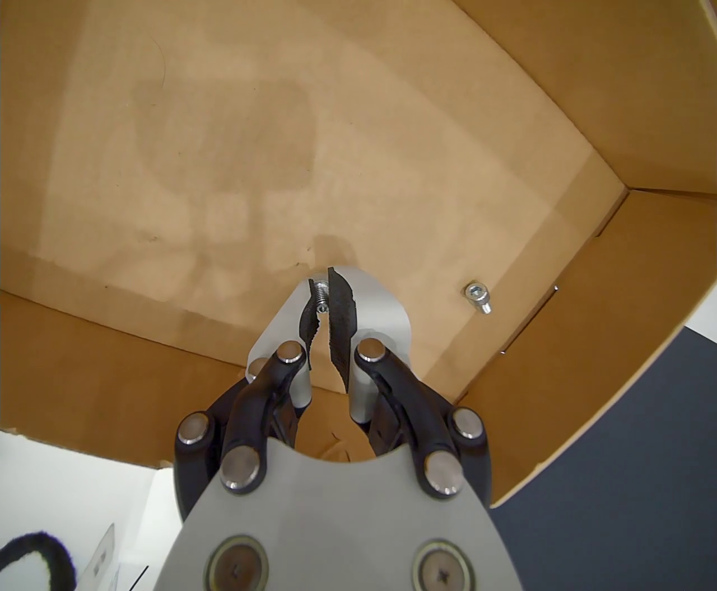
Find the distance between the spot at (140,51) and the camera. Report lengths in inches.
3.6 in
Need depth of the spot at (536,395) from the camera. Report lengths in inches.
6.1 in
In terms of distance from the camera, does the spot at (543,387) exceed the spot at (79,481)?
no
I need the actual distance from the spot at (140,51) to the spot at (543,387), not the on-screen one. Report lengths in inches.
9.9 in
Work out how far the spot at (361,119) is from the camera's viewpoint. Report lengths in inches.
4.4 in
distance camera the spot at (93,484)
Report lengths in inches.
7.6 in
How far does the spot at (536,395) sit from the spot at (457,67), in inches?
7.1 in
